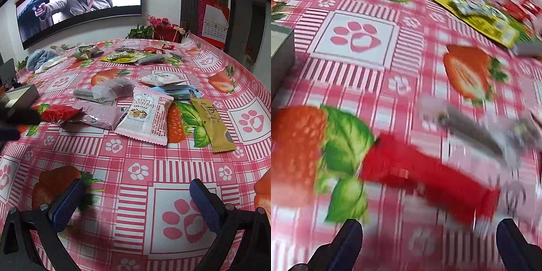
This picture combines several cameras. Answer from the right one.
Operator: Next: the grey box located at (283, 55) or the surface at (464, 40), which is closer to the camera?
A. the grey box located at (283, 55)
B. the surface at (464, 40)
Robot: A. the grey box located at (283, 55)
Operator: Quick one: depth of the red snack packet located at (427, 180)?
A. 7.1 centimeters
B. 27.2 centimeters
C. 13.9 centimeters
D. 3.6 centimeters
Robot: C. 13.9 centimeters
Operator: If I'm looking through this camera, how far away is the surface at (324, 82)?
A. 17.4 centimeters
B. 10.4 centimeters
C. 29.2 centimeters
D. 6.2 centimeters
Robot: A. 17.4 centimeters
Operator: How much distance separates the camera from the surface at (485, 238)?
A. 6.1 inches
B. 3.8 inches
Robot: A. 6.1 inches
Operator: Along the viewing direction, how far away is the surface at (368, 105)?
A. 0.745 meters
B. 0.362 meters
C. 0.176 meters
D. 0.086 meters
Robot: C. 0.176 meters
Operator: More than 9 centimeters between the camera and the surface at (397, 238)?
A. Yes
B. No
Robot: A. Yes
